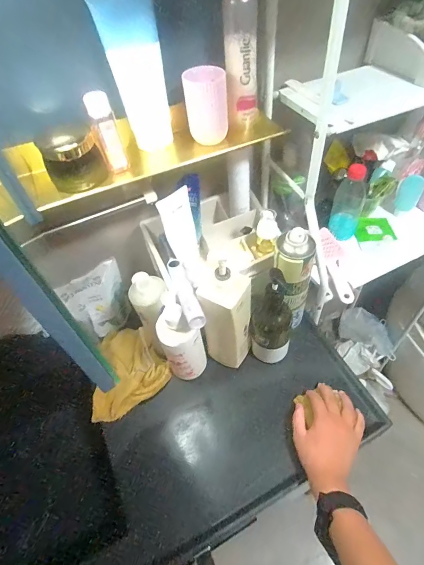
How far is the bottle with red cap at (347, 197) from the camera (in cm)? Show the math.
Opposite edges: (360, 163), (337, 240)
Actual size ≈ 17.6 cm
Apparent size = √((360 - 337)² + (240 - 163)²) = 80 px
Focal length ≈ 340 px
Distance = focal length × actual size / apparent size = 340 × 17.6 / 80 = 74.8 cm
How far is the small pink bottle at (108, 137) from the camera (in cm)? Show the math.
Opposite edges: (91, 90), (123, 171)
Actual size ≈ 11.5 cm
Apparent size = √((123 - 91)² + (171 - 90)²) = 87 px
Distance = focal length × actual size / apparent size = 340 × 11.5 / 87 = 44.9 cm
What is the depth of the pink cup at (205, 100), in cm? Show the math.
Opposite edges: (203, 65), (209, 146)
Actual size ≈ 12.1 cm
Apparent size = √((209 - 203)² + (146 - 65)²) = 81 px
Distance = focal length × actual size / apparent size = 340 × 12.1 / 81 = 50.8 cm
